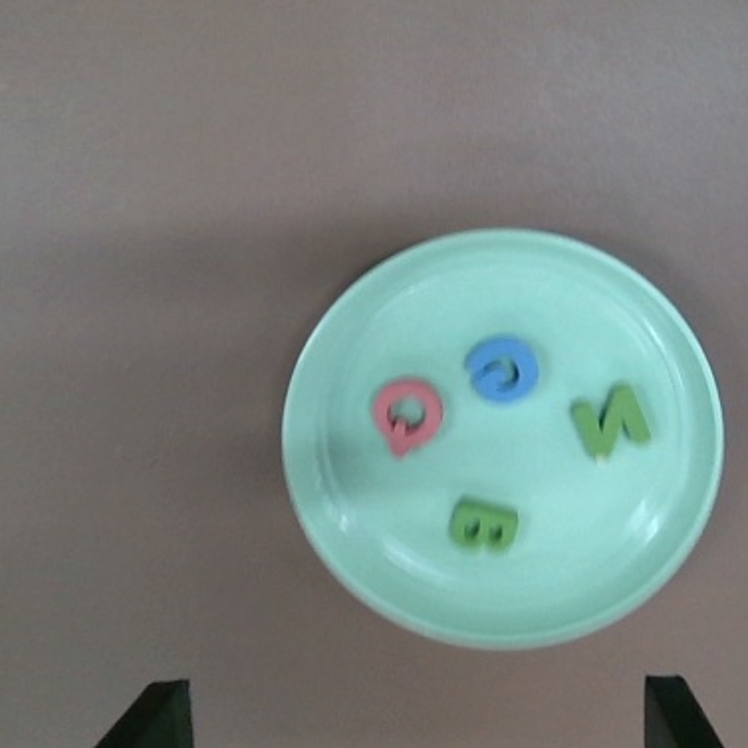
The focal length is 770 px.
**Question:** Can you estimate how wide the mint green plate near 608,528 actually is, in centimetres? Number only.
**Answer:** 19.7

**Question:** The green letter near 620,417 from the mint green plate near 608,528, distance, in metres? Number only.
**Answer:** 0.057

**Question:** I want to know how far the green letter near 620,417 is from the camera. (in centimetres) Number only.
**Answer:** 35.6

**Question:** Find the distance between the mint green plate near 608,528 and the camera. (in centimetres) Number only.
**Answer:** 37.4

